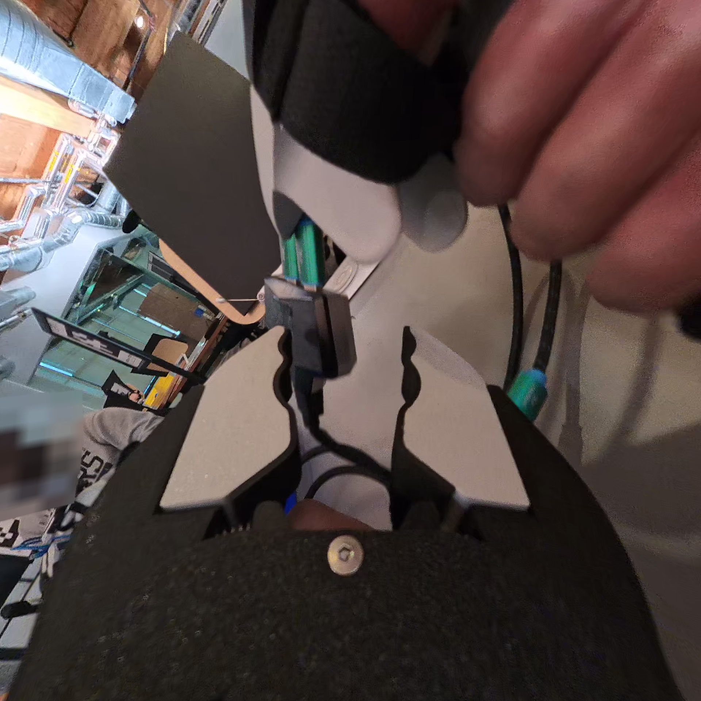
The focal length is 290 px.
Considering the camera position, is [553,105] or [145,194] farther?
[145,194]

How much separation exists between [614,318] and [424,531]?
214 mm

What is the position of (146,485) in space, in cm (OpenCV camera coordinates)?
(-4.4, 2.9, 6.4)

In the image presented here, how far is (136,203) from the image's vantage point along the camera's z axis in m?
0.533

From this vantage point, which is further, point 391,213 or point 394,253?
point 394,253

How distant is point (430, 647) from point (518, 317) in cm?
24.1

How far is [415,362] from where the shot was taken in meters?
0.101

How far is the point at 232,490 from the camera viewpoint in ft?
0.204

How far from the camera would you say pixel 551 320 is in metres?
0.215

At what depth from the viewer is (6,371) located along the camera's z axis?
464.7cm

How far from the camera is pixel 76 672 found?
3.8 centimetres

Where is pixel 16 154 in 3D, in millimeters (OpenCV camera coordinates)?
(-4100, -2398, 3608)

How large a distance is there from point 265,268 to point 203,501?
1.495ft

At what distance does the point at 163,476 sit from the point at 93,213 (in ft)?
19.063

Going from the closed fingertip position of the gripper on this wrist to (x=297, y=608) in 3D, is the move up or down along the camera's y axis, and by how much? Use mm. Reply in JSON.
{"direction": "down", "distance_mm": 48}

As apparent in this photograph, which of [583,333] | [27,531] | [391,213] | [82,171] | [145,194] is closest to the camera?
[391,213]

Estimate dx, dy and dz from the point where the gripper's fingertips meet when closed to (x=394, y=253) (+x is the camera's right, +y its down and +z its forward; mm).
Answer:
(75, -153, 352)

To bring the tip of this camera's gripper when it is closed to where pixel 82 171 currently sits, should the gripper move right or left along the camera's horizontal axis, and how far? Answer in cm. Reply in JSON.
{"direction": "left", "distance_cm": 403.7}

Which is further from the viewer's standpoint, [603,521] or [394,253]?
[394,253]

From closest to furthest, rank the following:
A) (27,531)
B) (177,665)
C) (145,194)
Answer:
(177,665) → (145,194) → (27,531)

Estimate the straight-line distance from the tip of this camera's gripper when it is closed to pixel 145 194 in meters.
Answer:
0.594

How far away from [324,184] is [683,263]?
0.080 m

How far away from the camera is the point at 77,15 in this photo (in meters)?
3.303

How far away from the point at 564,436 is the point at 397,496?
132 mm

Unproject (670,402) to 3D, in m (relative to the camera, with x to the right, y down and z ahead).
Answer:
(0.163, 0.027, 0.150)

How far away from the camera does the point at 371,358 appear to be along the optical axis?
0.388 meters

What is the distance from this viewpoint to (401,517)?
0.764ft
